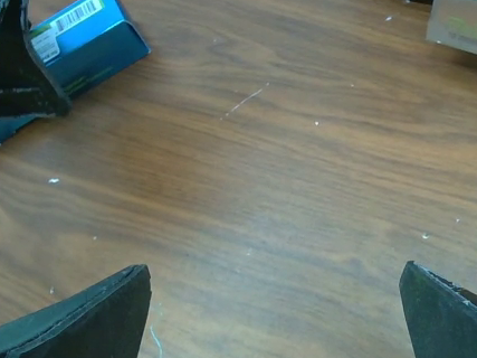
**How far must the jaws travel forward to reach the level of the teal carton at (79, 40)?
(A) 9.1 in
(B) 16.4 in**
(A) 9.1 in

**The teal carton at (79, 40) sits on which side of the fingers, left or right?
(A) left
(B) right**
(A) left

